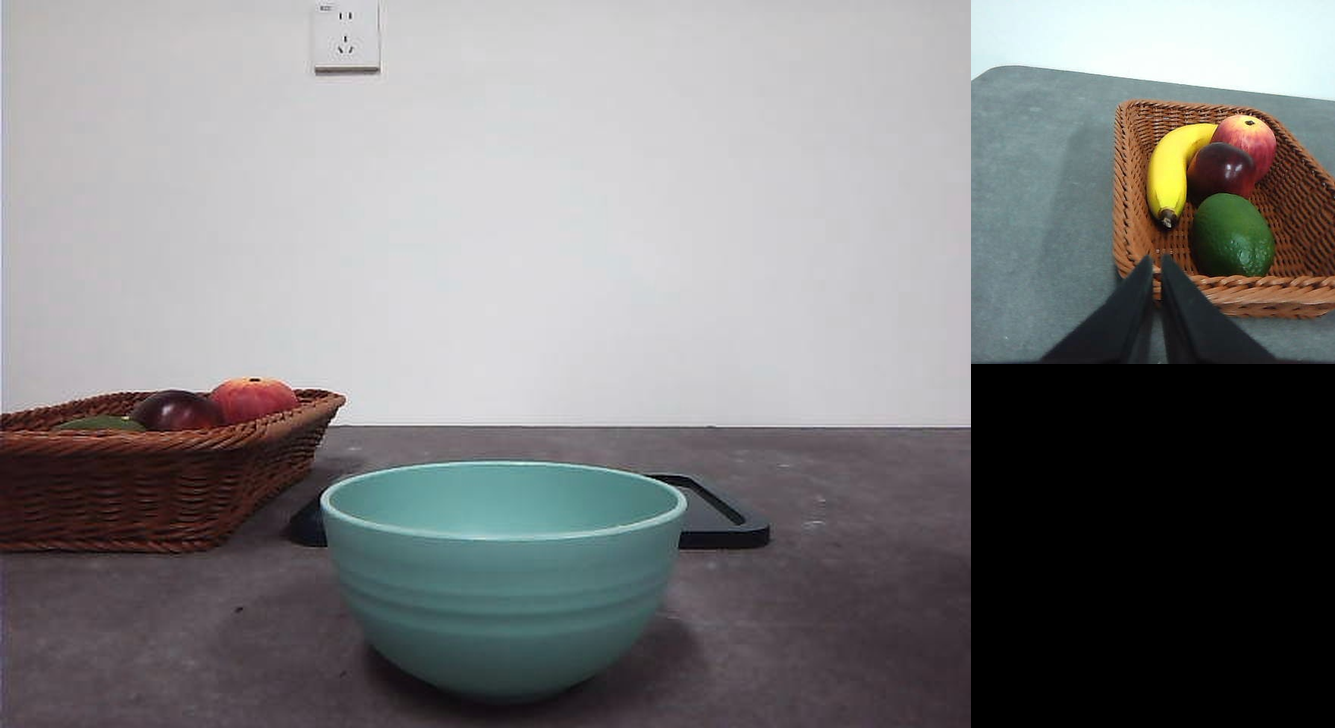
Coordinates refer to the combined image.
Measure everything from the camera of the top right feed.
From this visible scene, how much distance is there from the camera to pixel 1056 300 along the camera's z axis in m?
0.239

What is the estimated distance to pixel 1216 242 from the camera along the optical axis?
0.798 ft

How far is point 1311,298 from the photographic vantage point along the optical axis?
7.67 inches

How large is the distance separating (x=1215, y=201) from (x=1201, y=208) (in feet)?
0.040

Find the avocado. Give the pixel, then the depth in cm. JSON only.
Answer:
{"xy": [1234, 236], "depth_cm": 23.9}

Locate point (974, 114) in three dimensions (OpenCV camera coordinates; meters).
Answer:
(-0.240, -0.090, 0.469)

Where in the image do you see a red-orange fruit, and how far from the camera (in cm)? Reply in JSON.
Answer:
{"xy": [1248, 137], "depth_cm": 33.2}

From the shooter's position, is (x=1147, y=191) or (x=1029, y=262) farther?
(x=1147, y=191)

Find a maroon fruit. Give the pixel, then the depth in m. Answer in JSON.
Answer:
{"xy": [1221, 170], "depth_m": 0.297}

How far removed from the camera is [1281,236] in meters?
0.311

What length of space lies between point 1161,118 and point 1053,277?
229 millimetres

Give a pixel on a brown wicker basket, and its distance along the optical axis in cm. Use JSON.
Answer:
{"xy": [1137, 251], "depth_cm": 20.9}

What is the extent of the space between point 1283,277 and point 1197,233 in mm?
75

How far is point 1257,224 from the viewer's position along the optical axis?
248 millimetres

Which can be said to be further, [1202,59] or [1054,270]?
[1202,59]

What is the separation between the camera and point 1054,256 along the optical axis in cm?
27.2

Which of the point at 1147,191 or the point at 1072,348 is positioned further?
the point at 1147,191

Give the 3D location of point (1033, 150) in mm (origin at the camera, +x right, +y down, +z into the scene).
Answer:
(-140, -37, 405)

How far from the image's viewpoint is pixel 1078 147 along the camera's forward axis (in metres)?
0.423

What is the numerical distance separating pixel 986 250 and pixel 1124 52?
496 mm

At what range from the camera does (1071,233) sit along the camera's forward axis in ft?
0.971

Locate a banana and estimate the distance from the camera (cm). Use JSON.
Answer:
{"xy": [1171, 169], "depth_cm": 31.1}
